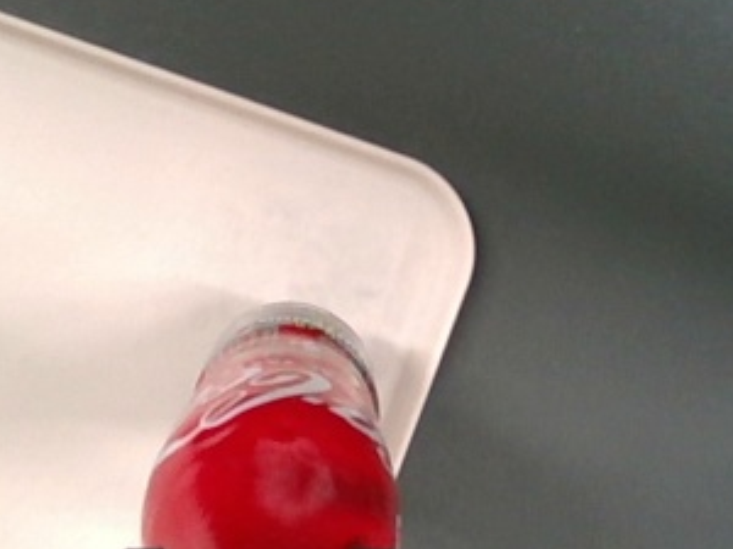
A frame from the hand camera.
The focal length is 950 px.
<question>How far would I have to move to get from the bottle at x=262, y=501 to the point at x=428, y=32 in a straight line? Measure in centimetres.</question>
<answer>Around 22.3cm, point to point.</answer>
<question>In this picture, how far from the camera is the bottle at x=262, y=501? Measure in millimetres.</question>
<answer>Roughly 157mm from the viewpoint.</answer>
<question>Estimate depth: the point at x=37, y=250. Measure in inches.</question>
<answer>The depth is 13.0in.</answer>
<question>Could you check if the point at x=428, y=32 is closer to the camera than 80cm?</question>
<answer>Yes.</answer>
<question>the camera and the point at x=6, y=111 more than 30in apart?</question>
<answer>No.</answer>
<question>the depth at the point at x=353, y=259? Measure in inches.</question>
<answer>Somewhere near 13.3in.</answer>
